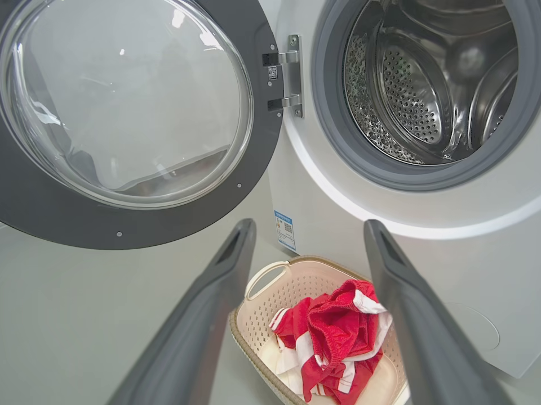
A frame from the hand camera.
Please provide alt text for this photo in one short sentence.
A gripper points towards a laundry basket of clothes beside an open front-loading washing machine.

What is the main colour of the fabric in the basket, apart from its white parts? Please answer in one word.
Red

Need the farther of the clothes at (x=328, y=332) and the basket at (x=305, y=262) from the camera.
the basket

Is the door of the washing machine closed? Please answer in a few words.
No, it is open.

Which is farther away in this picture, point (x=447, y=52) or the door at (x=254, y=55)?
point (x=447, y=52)

